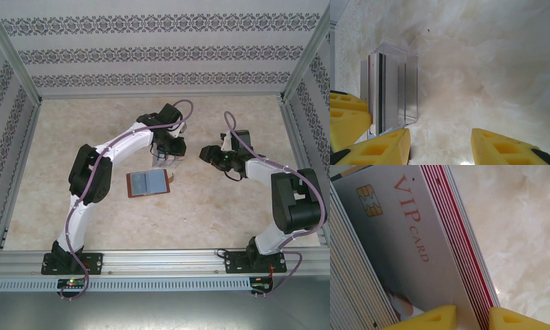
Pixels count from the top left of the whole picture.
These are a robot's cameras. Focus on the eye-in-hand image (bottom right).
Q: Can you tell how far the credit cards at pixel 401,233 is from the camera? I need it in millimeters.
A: 82 mm
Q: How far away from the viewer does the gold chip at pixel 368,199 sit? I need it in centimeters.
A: 8.3 cm
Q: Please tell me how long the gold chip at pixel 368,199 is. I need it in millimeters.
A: 11 mm
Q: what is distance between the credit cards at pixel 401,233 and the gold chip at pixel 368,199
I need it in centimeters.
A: 1.6 cm
